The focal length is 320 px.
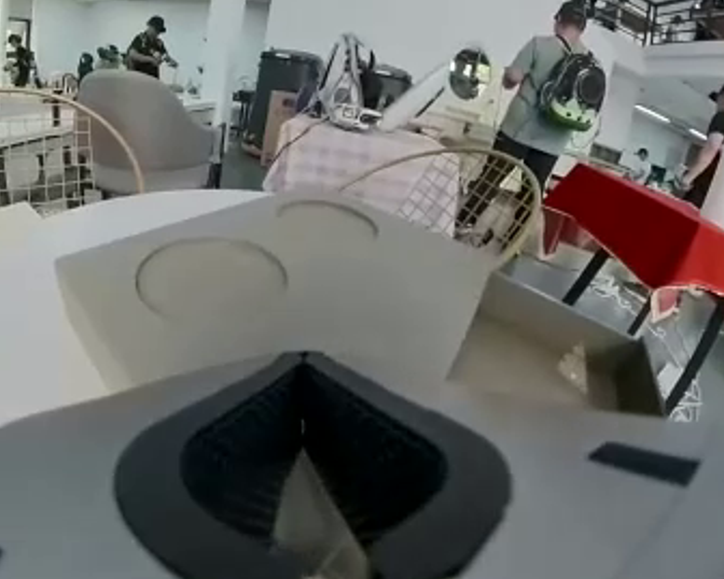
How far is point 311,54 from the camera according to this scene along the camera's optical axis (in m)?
2.346

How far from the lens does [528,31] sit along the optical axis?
2.620 meters

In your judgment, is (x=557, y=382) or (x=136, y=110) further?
(x=136, y=110)

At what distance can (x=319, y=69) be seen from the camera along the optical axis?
2446 mm

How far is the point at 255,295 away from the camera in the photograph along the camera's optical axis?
0.505 ft

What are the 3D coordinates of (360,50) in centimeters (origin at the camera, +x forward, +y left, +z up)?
(117.2, -3.0, 103.0)

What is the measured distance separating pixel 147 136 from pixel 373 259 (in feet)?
2.610

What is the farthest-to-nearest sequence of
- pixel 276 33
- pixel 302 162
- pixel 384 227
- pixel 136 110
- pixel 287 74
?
pixel 276 33, pixel 287 74, pixel 302 162, pixel 136 110, pixel 384 227

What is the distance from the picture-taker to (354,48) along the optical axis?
1.094 meters

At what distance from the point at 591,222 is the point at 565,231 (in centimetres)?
35.0

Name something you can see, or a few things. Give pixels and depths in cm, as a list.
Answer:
- drawer [554,356]: 24.8 cm
- box [259,291]: 15.6 cm

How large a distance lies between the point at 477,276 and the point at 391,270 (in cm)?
6.3

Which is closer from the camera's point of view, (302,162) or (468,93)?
(302,162)

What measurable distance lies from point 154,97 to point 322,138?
0.574 metres

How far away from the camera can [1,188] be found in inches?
30.92

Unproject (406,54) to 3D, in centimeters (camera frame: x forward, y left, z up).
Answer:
(276.0, -54.2, 233.6)

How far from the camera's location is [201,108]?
6.945 feet

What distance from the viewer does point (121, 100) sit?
554mm
